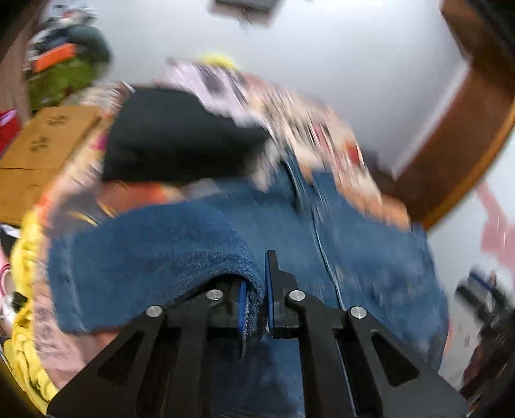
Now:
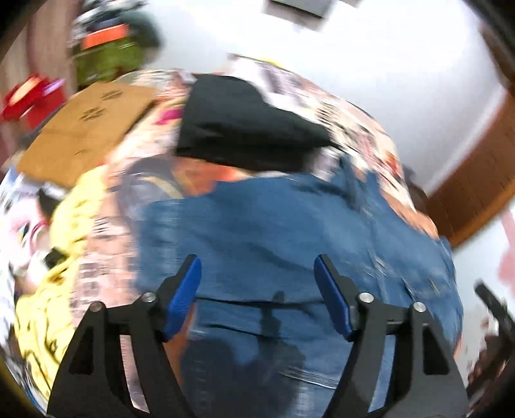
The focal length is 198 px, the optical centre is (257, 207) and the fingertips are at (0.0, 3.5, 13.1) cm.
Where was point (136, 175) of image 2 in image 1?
[66, 212]
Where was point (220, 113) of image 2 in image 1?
[144, 132]
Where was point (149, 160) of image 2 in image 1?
[79, 193]
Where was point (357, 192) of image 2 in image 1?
[304, 193]
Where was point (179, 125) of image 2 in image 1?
[105, 151]
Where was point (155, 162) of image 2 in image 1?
[84, 195]
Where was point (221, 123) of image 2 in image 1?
[144, 143]
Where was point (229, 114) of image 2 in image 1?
[153, 131]
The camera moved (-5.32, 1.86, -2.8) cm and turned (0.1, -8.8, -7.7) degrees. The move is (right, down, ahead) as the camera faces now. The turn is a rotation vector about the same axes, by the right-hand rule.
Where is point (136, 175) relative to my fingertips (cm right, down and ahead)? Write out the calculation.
In image 1: (66, 212)
Lens distortion: too large to triangulate
Estimated depth ≈ 22.1 cm
Right of the camera ≈ -15.9 cm
Down from the camera ≈ -4.2 cm
Offset = (right, down, depth) - fingertips = (-15.9, -4.2, 22.1) - (0.0, 3.5, 13.1) = (-15.9, -7.7, 9.0) cm
If I closed now, would that point be between the fingertips? no
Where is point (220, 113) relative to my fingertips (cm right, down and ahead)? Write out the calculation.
In image 1: (144, 132)
Lens distortion: too large to triangulate
Estimated depth ≈ 25.8 cm
Right of the camera ≈ -5.4 cm
Down from the camera ≈ -13.4 cm
Offset = (right, down, depth) - fingertips = (-5.4, -13.4, 25.8) - (0.0, 3.5, 13.1) = (-5.4, -16.9, 12.7) cm
If I closed now, would that point be between the fingertips? no
